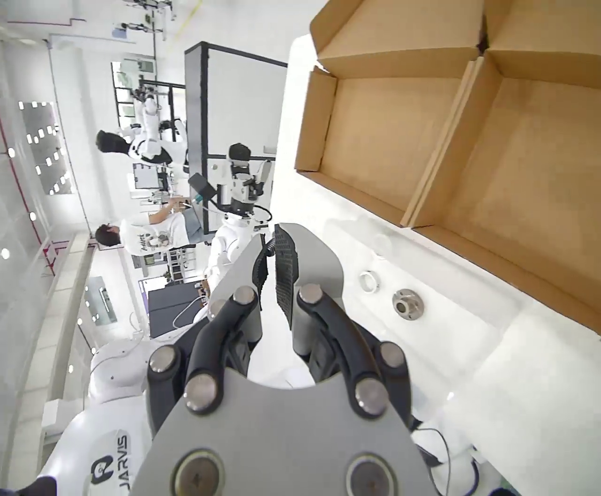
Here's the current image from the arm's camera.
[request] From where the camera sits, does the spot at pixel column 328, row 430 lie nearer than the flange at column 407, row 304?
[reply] Yes
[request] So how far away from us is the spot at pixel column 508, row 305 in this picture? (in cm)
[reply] About 27.6 centimeters
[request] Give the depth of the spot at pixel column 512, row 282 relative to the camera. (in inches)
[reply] About 8.8 inches
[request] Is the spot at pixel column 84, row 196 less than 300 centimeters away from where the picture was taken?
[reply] No
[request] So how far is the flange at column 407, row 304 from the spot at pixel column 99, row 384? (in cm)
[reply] About 60.2 centimeters
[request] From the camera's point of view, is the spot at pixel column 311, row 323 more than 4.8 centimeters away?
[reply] Yes
